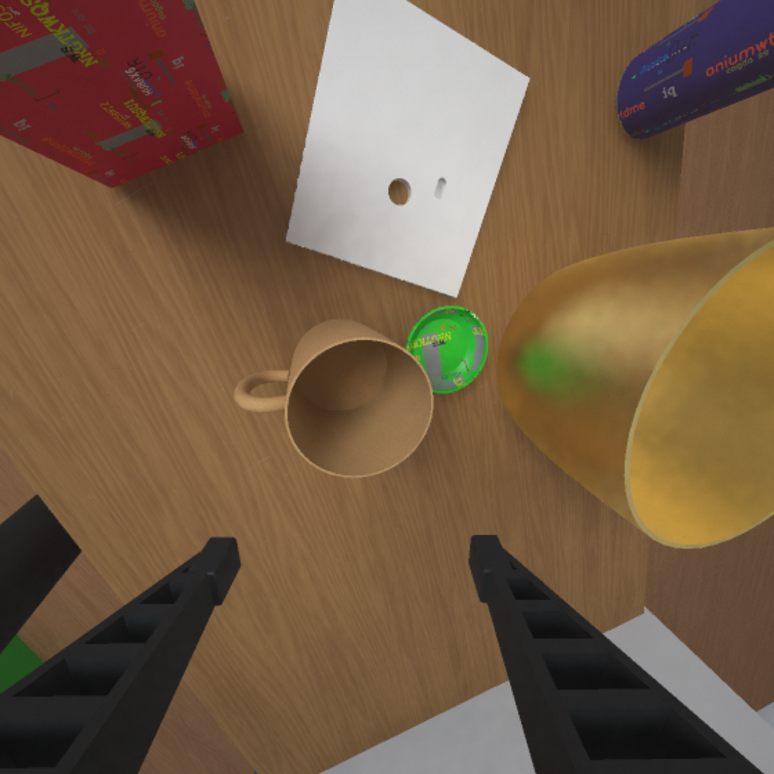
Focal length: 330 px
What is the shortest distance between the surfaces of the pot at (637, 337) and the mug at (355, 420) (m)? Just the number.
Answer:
0.10
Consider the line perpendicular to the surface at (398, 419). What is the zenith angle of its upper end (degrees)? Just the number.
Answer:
89
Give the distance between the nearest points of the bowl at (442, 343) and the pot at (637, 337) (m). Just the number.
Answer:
0.02
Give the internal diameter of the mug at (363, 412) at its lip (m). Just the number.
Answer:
0.09
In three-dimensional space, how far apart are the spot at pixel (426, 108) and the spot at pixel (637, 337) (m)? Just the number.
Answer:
0.23
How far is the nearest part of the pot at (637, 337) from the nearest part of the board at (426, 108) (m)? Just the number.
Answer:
0.07
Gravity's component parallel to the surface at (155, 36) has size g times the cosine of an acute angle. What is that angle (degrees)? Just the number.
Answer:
0
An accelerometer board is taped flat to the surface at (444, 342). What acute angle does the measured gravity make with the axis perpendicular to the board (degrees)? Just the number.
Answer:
0
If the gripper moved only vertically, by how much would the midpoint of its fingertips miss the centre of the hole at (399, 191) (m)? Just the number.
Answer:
0.17
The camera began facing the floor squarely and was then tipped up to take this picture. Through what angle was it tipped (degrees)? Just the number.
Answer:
23
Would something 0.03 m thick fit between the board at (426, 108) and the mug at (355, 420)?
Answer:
Yes
